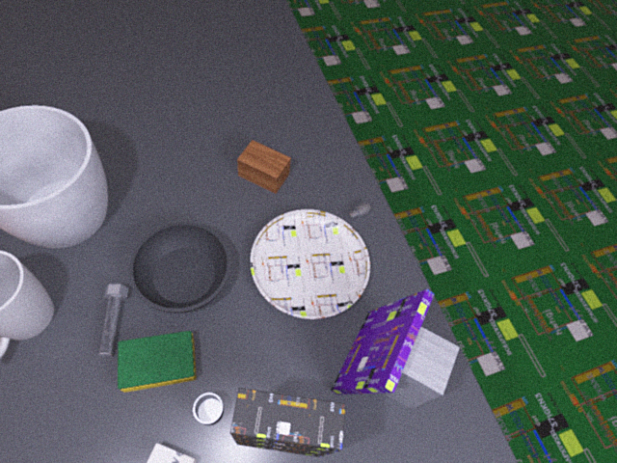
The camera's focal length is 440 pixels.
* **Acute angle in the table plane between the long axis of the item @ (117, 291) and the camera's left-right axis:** 88°
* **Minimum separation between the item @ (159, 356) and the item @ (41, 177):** 16 centimeters
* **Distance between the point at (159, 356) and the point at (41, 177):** 33 centimeters
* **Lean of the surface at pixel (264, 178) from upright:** 0°
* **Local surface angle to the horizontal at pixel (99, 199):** 82°
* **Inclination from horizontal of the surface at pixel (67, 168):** 74°
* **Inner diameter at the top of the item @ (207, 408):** 3 centimeters
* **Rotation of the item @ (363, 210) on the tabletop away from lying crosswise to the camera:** 32°
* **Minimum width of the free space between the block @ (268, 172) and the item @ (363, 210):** 12 centimeters
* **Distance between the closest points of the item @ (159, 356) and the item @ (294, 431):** 7 centimeters
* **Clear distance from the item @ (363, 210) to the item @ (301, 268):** 2 centimeters
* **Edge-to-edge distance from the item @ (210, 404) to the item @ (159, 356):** 3 centimeters
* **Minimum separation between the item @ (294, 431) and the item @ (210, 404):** 2 centimeters
